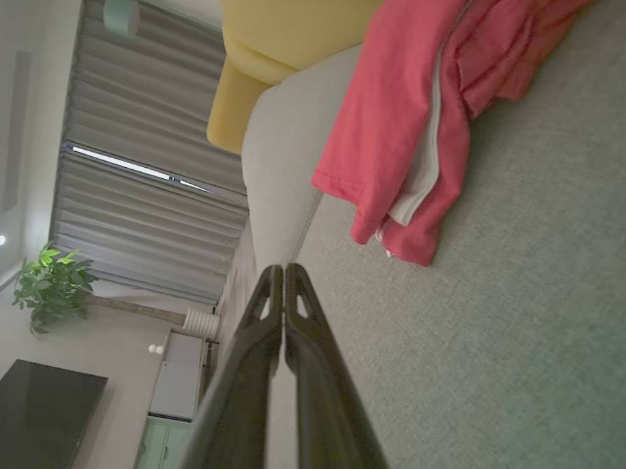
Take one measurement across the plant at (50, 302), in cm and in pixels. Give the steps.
Actual span ~ 70.9 cm
Opposite edges: (43, 333), (62, 258)
Span in the image = sqrt((62 - 43)**2 + (333 - 258)**2) = 77 px
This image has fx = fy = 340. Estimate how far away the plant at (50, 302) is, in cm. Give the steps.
Depth = focal length * actual span / span in the image = 340 * 70.9 / 77 = 313.1 cm
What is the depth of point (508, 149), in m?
0.166
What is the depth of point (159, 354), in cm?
326.6
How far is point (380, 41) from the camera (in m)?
0.200
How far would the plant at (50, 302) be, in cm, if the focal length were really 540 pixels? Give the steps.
Depth = focal length * actual span / span in the image = 540 * 70.9 / 77 = 497.2 cm
